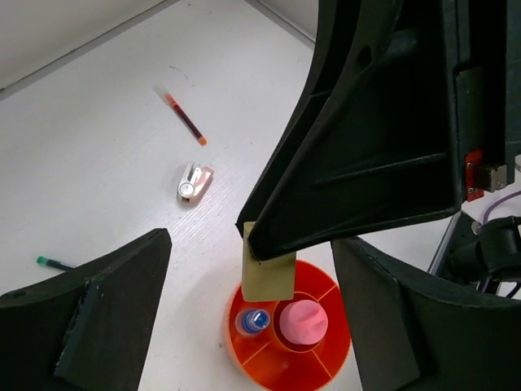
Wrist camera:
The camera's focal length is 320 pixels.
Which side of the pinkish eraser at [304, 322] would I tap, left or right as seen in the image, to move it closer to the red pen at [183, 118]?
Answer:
right
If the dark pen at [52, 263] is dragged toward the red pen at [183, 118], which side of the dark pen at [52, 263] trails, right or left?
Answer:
left
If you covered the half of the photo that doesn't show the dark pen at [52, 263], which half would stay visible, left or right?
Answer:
left
